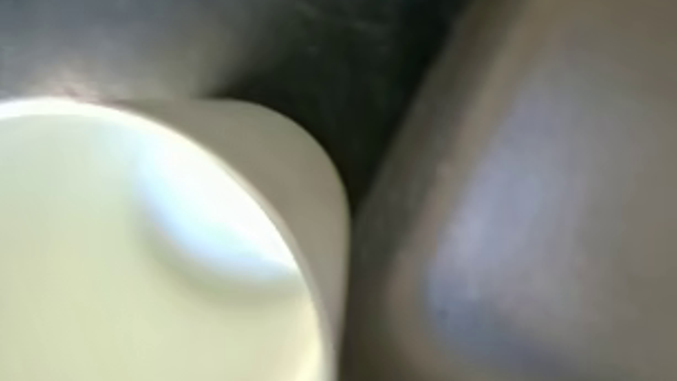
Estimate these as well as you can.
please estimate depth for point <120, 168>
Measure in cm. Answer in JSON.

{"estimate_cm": 17.3}

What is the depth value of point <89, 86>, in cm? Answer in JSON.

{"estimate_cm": 17.8}

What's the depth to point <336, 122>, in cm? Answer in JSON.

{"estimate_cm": 17.1}

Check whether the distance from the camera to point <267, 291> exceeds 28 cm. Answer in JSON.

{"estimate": false}

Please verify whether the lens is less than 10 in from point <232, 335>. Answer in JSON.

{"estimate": true}

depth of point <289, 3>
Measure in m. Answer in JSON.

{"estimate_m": 0.168}

